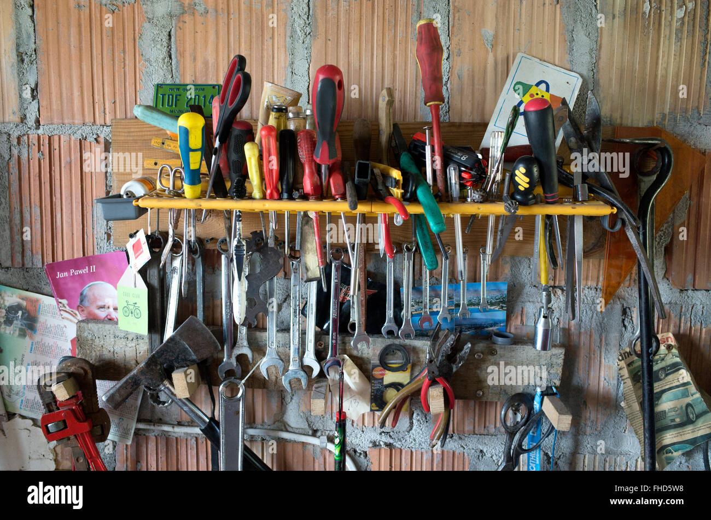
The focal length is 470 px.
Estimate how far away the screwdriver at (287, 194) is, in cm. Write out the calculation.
Edge pixels: (287, 129), (287, 256)
Actual span parallel to the image plane ≈ 20.8 cm
Span in pixels = 256 - 129 = 127 px
Distance = focal length × actual span / span in pixels = 470 × 20.8 / 127 = 77.0 cm
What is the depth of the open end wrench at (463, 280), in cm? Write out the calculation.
Edge pixels: (464, 247), (463, 319)
Actual span parallel to the image plane ≈ 14.1 cm
Span in pixels = √((464 - 463)² + (319 - 247)²) = 72 px
Distance = focal length × actual span / span in pixels = 470 × 14.1 / 72 = 92.0 cm
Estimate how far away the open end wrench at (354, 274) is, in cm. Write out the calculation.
Edge pixels: (360, 213), (353, 334)
Actual span parallel to the image plane ≈ 23.3 cm
Span in pixels = √((360 - 353)² + (334 - 213)²) = 121 px
Distance = focal length × actual span / span in pixels = 470 × 23.3 / 121 = 90.5 cm
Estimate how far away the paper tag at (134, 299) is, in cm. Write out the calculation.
Edge pixels: (130, 266), (129, 331)
Actual span parallel to the image plane ≈ 13.5 cm
Span in pixels = √((130 - 129)² + (331 - 266)²) = 65 px
Distance = focal length × actual span / span in pixels = 470 × 13.5 / 65 = 97.6 cm
